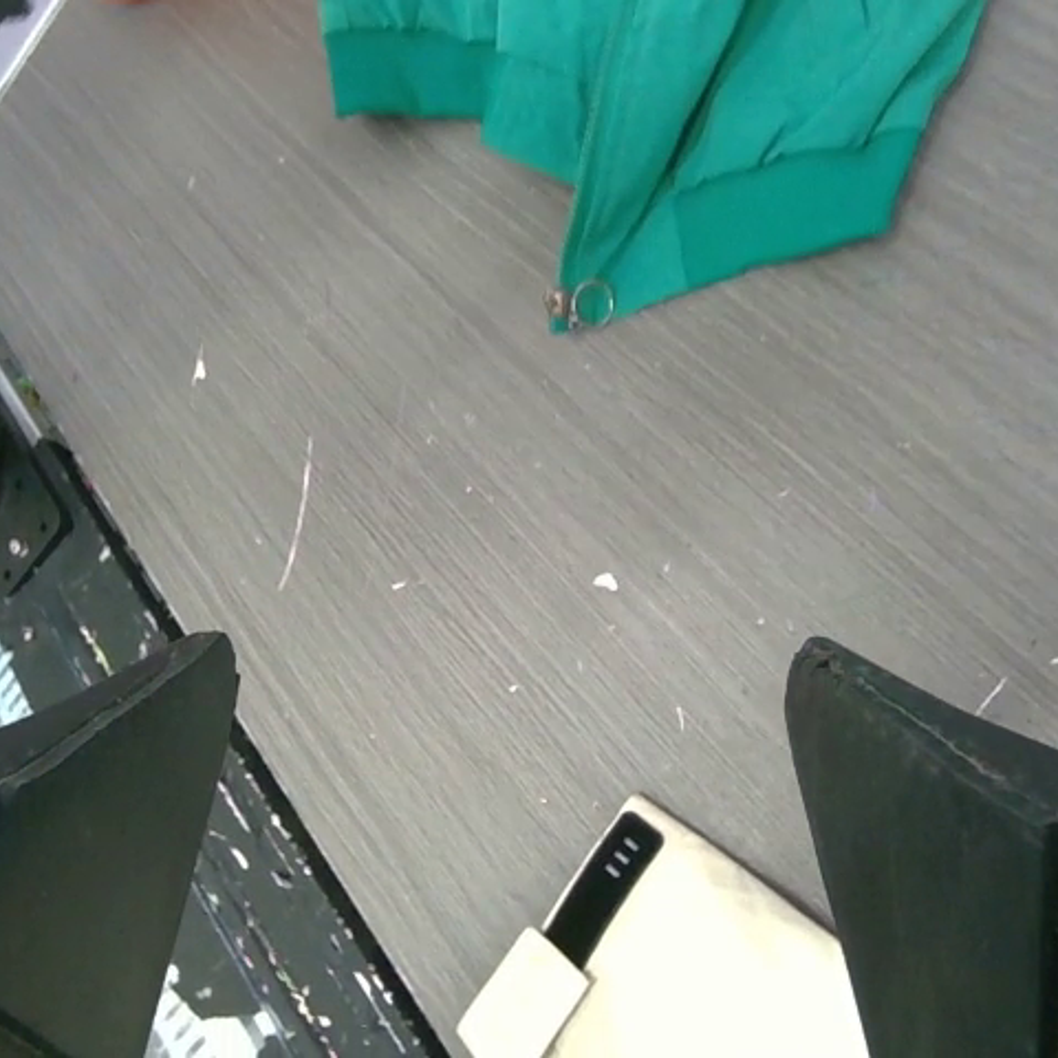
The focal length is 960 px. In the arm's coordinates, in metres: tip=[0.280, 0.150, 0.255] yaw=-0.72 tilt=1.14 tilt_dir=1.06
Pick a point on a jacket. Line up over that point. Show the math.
Jacket: pixel (724, 115)
Going straight down, the gripper lands at: (784, 712)
Error right in the image ~ -0.001 m
Error up in the image ~ 0.237 m
Image right, in the arm's axes = (cos(yaw), sin(yaw)) = (cos(-0.72), sin(-0.72)) = (0.752, -0.659)
Image up, in the arm's axes = (-sin(yaw), cos(yaw)) = (0.659, 0.752)
Move = error right * image right + error up * image up = -0.001 * (0.752, -0.659) + 0.237 * (0.659, 0.752) = (0.155, 0.179) m
New position = tip + move = (0.280, 0.150) + (0.155, 0.179) = (0.435, 0.329) m
Distance to move = sqrt(0.155**2 + 0.179**2) = 0.237 m
Lined up before the move (within 0.02 m)? 0.237 >= 0.02, so no
